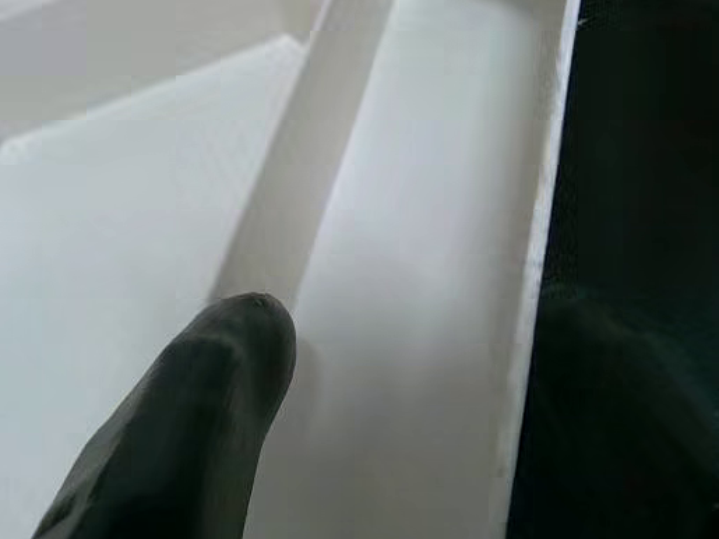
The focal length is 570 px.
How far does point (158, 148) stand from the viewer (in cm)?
21.7

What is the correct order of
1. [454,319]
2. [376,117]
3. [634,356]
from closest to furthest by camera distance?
[634,356], [454,319], [376,117]

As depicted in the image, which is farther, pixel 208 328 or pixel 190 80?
pixel 190 80

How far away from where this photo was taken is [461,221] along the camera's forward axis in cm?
15.0

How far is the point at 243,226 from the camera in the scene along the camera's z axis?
13.7 cm

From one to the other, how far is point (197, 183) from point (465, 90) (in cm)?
9.6

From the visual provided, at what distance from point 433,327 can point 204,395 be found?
7.5 centimetres

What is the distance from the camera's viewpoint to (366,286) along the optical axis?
147 mm

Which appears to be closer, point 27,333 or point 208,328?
point 208,328

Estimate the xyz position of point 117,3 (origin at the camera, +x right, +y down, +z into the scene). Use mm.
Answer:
(-92, -102, 217)

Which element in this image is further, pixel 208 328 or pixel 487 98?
pixel 487 98

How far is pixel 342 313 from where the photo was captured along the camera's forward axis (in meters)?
0.144

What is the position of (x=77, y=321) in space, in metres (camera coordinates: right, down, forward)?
(-0.090, 0.017, 0.179)

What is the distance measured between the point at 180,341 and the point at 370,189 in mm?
102

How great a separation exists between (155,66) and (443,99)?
125mm

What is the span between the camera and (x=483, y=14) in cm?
19.5

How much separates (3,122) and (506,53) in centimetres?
21.8

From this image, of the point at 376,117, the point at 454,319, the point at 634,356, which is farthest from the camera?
the point at 376,117

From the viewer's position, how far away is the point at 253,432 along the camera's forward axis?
0.076 m

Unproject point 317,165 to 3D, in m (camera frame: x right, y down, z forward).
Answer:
(-0.012, -0.030, 0.166)

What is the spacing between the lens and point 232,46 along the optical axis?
0.747 feet

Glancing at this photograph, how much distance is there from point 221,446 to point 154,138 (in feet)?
0.597

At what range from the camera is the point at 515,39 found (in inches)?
7.23
